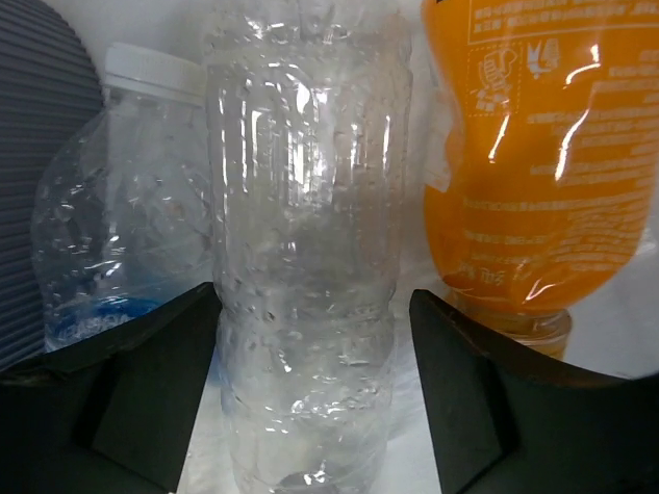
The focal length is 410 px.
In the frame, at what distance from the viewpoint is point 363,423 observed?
0.541 ft

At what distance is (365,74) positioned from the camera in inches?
4.74

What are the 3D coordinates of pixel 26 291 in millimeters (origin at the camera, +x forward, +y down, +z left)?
(164, 18, 123)

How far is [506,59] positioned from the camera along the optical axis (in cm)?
9.3

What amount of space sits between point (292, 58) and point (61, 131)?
0.109 metres

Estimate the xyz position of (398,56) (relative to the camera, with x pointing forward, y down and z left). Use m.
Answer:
(0.130, -0.061, -0.022)

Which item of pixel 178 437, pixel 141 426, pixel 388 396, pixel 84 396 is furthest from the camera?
pixel 388 396

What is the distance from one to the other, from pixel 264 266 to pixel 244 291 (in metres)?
0.012

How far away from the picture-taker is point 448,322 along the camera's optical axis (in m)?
0.105

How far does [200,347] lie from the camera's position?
0.128 m

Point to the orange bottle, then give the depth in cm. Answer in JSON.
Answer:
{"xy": [517, 154], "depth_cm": 9.6}

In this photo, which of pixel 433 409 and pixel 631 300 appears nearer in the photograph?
pixel 433 409

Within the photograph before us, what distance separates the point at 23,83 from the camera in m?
0.148

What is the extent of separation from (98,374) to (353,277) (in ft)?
0.270

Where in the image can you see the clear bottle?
(304, 257)

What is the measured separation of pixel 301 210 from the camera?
127mm

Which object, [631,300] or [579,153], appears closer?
[579,153]

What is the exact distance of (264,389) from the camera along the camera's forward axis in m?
0.148
